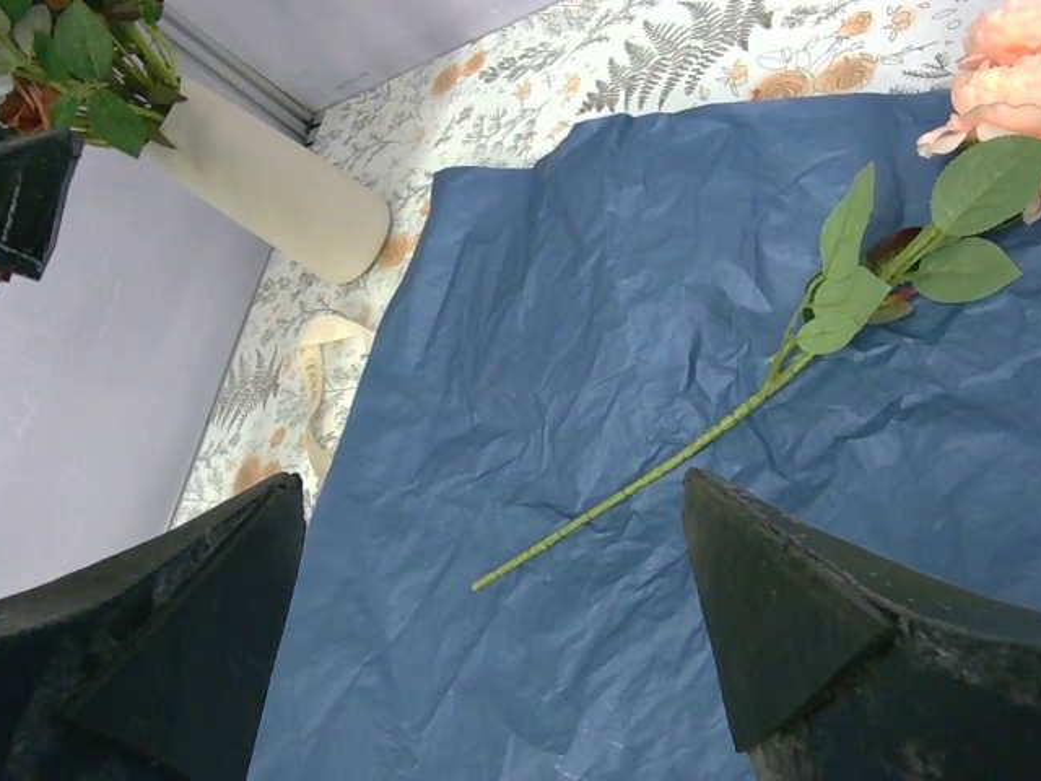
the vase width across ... 86 mm
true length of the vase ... 204 mm
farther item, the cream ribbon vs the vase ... the cream ribbon
